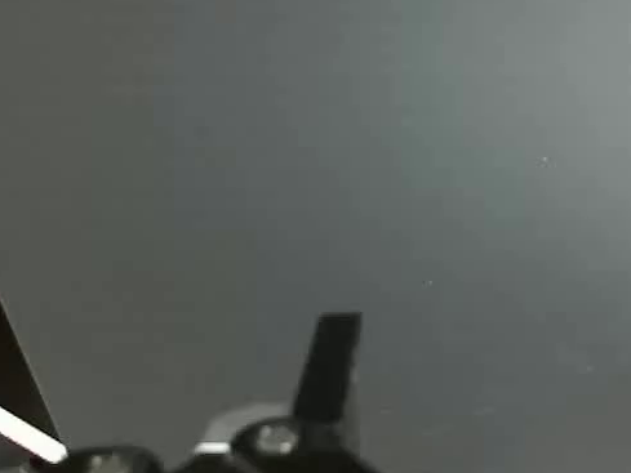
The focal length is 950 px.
**Question:** Is the spot at pixel x=155, y=17 less than 30 cm from the camera?
**Answer:** No.

**Question:** Camera-to-spot at pixel x=484, y=233 range?
**Answer:** About 54.6 cm.

**Question:** Which one is less deep in the scene, the spot at pixel x=525, y=159 or the spot at pixel x=243, y=276?
**Answer:** That's the spot at pixel x=525, y=159.

